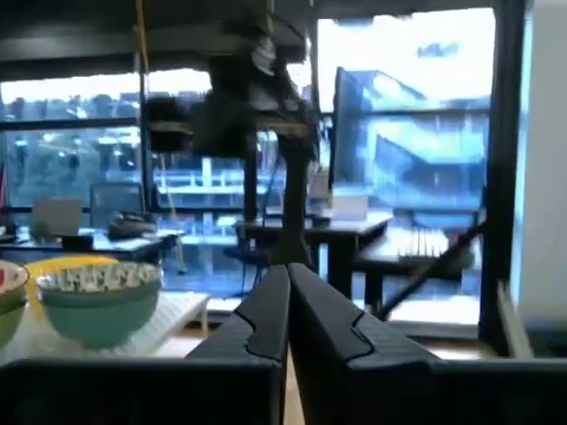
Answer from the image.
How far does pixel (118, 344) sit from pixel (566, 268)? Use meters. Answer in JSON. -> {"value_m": 3.215}
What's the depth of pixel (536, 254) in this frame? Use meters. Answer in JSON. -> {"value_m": 2.795}
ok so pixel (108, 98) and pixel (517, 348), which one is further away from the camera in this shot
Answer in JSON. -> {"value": "pixel (108, 98)"}
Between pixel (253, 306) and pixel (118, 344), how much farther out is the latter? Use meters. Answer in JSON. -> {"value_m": 0.293}
